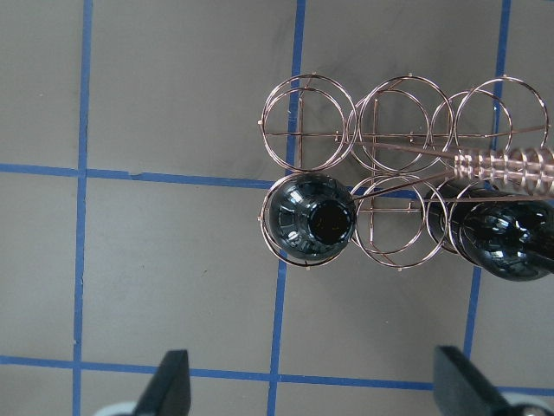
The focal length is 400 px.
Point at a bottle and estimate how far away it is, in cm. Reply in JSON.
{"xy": [312, 208], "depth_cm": 22.5}
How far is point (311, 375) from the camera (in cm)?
49.8
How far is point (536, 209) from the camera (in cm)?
31.2
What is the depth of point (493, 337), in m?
0.496
